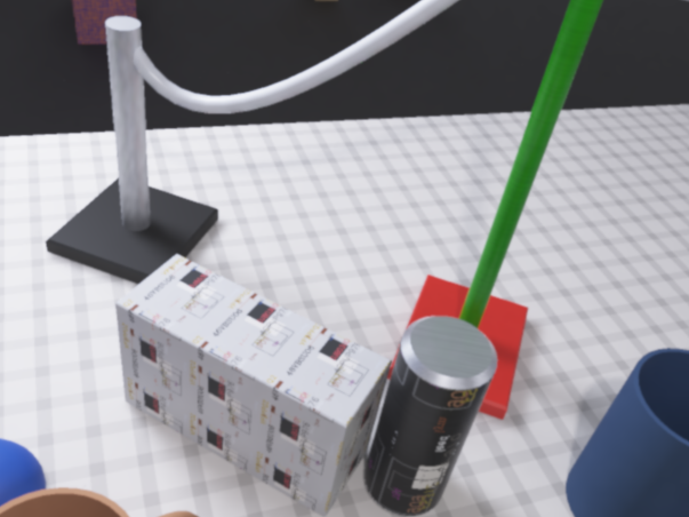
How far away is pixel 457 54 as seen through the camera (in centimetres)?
265.5

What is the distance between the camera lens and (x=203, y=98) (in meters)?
0.51

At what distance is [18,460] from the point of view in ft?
1.25

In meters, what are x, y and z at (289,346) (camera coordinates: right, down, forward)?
(-0.032, 0.052, 0.415)

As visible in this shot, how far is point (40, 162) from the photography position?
677mm

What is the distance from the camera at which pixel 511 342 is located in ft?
1.83

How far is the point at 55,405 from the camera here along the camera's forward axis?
472 millimetres

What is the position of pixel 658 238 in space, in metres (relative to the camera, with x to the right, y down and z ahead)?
(0.323, -0.020, 0.728)

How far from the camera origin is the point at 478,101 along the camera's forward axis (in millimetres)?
2383

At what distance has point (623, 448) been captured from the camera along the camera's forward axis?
0.41 meters
